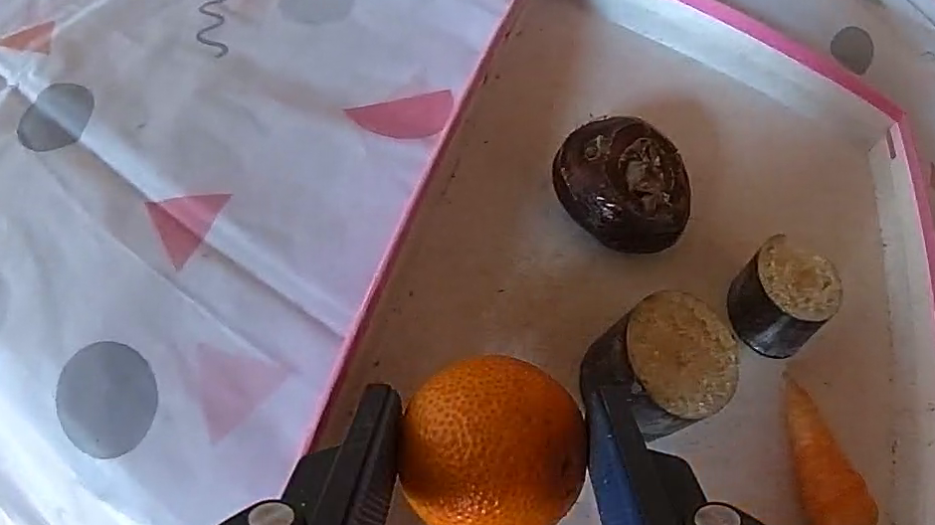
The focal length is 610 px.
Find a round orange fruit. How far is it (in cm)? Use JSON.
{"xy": [491, 450], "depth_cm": 9.9}
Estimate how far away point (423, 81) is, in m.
0.208
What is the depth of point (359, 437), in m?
0.094
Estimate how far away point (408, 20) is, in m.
0.225
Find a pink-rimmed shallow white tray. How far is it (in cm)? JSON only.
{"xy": [745, 36], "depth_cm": 24.0}
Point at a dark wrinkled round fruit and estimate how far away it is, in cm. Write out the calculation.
Position in the image: (621, 185)
Opposite edges: (572, 131), (679, 238)
Apparent span = sqrt((679 - 572)**2 + (238 - 131)**2) = 151 px
Physical span ~ 4.5 cm
Distance = focal length * physical span / apparent span = 610 * 4.5 / 151 = 18.2 cm
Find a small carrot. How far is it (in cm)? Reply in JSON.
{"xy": [830, 468], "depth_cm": 14.8}
